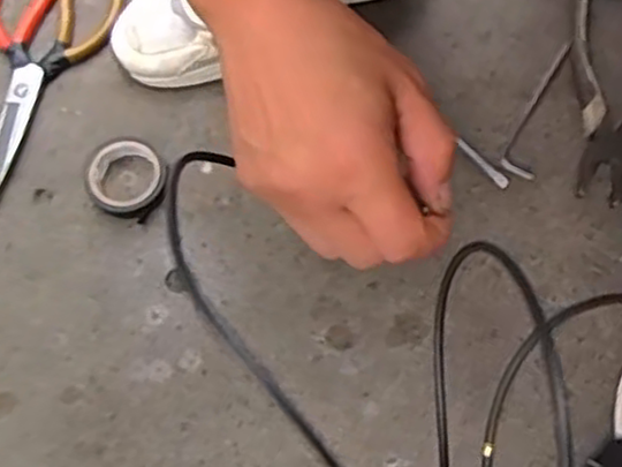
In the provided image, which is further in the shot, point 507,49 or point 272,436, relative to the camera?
point 507,49

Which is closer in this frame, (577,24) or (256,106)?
(256,106)

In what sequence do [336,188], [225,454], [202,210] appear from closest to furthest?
[336,188]
[225,454]
[202,210]

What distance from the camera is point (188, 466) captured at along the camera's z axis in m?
0.584

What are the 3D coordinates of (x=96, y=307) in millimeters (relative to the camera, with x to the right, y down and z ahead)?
(-164, 57, 635)

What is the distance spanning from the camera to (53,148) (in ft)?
2.187

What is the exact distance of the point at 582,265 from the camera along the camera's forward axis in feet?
2.010

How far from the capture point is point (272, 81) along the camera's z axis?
36.2cm

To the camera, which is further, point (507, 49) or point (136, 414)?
point (507, 49)

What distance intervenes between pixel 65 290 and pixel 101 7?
0.245m

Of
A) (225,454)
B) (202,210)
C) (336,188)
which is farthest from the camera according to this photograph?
(202,210)

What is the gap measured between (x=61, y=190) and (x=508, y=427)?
391 mm

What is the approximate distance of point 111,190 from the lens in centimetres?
65.1

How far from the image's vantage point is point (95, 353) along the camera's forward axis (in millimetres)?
621

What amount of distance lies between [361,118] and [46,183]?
38.0 centimetres

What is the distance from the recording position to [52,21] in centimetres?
69.5

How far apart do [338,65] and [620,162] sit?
367 mm

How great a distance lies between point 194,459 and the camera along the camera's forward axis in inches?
23.01

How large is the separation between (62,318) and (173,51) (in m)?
0.224

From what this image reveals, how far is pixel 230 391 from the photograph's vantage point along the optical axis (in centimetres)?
59.8

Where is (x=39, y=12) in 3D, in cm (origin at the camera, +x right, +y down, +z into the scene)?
(-22.7, -18.6, 69.9)

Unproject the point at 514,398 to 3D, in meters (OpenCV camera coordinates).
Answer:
(0.150, 0.122, 0.584)

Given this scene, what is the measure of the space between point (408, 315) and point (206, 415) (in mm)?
166
